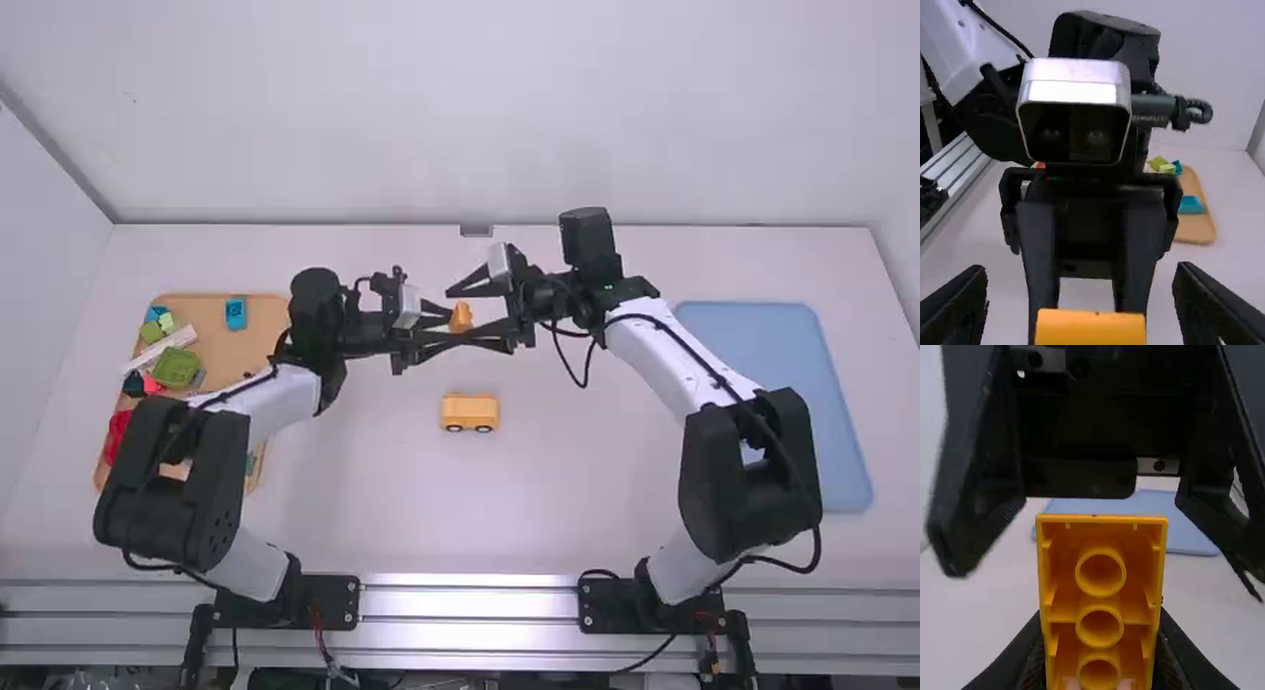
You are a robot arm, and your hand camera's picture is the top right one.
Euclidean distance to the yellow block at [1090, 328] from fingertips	0.018 m
